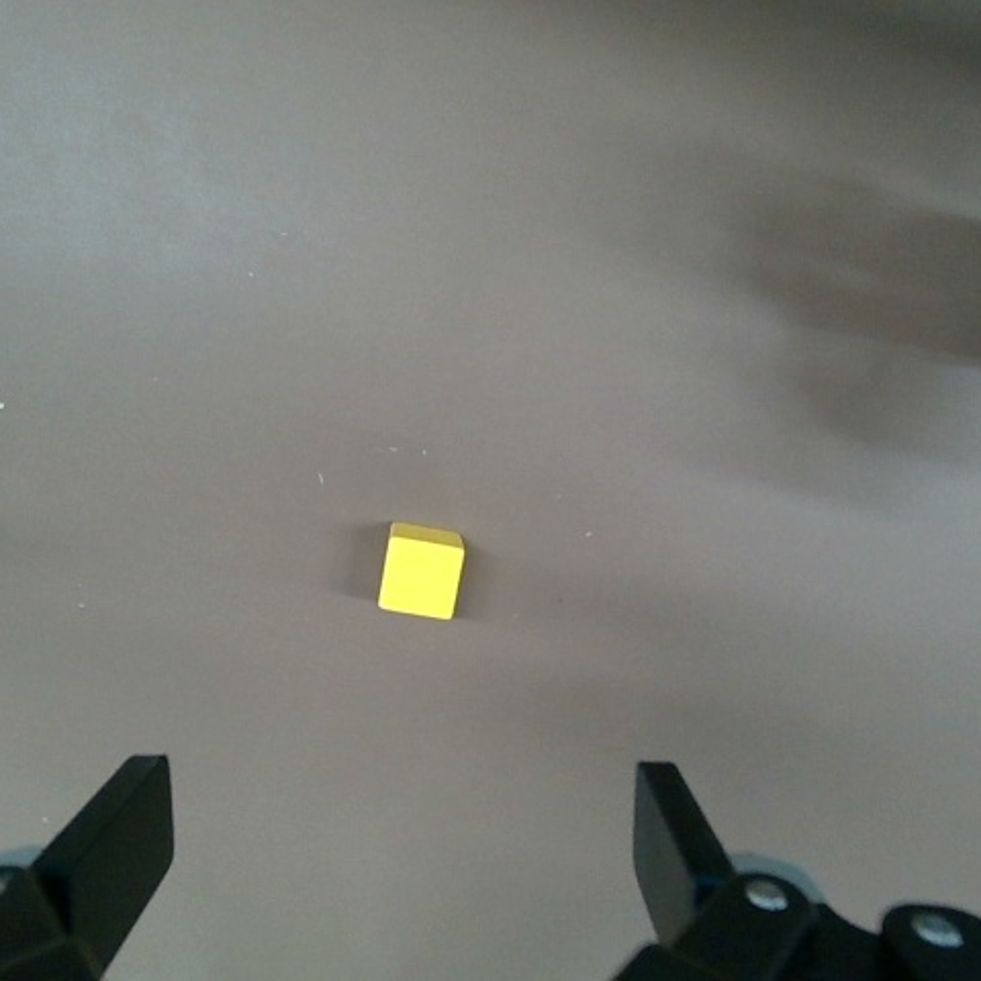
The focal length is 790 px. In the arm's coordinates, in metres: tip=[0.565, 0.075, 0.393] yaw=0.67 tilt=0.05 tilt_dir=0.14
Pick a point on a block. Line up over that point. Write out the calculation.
Block: pixel (424, 556)
Spot straight below the gripper: (419, 500)
Offset right in the image ≈ 0.002 m
Offset up in the image ≈ -0.031 m
Image right, in the arm's axes = (cos(yaw), sin(yaw)) = (cos(0.67), sin(0.67)) = (0.784, 0.621)
Image up, in the arm's axes = (-sin(yaw), cos(yaw)) = (-0.621, 0.784)
Move = offset right × image right + offset up × image up = 0.002 × (0.784, 0.621) + (-0.031) × (-0.621, 0.784) = (0.021, -0.023) m
New position = tip + move = (0.565, 0.075) + (0.021, -0.023) = (0.586, 0.052) m
Length of the move = √(0.021² + (-0.023)²) = 0.031 m
Lined up before the move (within 0.02 m)? 0.031 ≥ 0.02, so no
